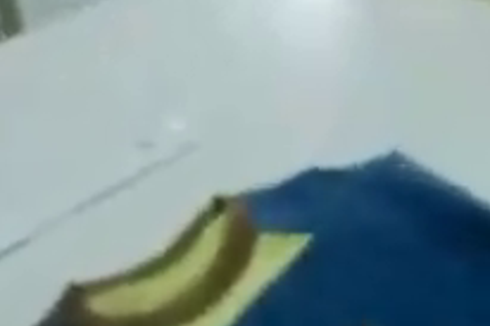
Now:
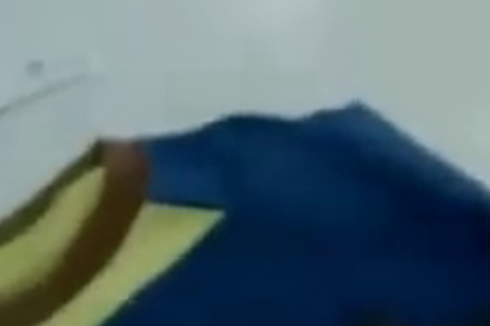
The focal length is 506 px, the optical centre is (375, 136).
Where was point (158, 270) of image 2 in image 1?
[275, 274]
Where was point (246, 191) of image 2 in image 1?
[325, 220]
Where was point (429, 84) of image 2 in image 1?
[446, 129]
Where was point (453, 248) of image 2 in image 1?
[464, 241]
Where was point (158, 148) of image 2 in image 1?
[258, 197]
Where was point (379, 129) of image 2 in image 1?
[412, 170]
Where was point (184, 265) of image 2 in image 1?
[292, 269]
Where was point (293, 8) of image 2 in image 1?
[336, 78]
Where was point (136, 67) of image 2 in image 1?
[225, 139]
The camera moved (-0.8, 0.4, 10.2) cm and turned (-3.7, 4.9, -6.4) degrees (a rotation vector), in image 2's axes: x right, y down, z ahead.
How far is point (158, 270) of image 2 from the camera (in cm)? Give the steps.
Same point in image 1: (275, 274)
Lens distortion: too large to triangulate
Depth ≈ 15.9 cm
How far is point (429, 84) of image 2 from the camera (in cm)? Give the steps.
Same point in image 1: (446, 129)
Lens distortion: small
With the camera's turn undone = (446, 129) rotated by (3.7, -4.9, 6.4) degrees = (405, 102)
Shift in x = 405 − 429 = -24 px
Pixels from centre = 405 − 375 = 30 px
Depth = (focal length × move right − pixels from centre × move ahead) / shift = (506 × (-0.8) − 30 × 10.2) / (-24) = (-404.8 − 306) / (-24) = -710.8 / (-24) = 29.6 cm
